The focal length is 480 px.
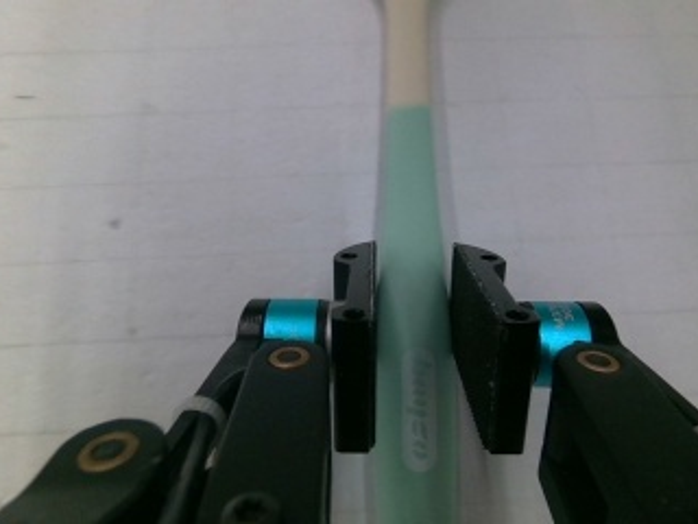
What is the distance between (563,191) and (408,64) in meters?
0.05

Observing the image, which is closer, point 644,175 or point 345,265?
point 345,265

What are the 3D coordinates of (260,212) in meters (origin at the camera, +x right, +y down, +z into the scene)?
(-0.022, -0.012, 0.119)

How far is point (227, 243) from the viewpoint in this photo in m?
0.12

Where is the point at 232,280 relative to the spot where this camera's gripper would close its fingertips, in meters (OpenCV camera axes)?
(-0.042, -0.003, 0.002)

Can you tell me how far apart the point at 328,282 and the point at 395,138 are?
1.62 inches

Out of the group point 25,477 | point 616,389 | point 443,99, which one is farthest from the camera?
point 443,99

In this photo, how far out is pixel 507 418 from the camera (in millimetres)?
72

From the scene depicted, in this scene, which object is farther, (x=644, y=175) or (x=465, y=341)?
(x=644, y=175)

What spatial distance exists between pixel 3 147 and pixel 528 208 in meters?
0.14

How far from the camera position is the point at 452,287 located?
0.300ft

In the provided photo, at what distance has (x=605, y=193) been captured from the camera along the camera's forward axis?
0.12m

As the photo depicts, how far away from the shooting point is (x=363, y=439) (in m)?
0.08

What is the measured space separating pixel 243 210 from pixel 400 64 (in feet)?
0.19

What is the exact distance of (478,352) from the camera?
77mm

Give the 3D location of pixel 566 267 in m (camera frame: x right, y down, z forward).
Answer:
(0.054, 0.001, 0.115)

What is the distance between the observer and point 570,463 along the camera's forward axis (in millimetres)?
64

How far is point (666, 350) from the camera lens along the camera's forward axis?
0.360 feet

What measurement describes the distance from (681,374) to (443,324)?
64 millimetres

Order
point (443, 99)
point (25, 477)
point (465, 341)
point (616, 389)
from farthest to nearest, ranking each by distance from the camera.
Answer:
point (443, 99) → point (25, 477) → point (465, 341) → point (616, 389)

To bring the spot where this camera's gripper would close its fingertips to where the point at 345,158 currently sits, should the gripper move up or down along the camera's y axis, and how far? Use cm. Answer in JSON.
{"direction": "up", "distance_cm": 3.4}

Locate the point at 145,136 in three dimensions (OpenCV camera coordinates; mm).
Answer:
(-53, -32, 124)

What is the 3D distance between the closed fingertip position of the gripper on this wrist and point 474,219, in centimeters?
2.5

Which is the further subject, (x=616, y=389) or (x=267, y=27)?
(x=267, y=27)

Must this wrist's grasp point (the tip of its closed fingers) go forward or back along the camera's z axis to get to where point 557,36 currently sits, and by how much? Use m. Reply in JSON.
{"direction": "forward", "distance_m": 0.018}

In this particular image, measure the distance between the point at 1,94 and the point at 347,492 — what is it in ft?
0.43

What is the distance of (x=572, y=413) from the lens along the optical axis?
60mm
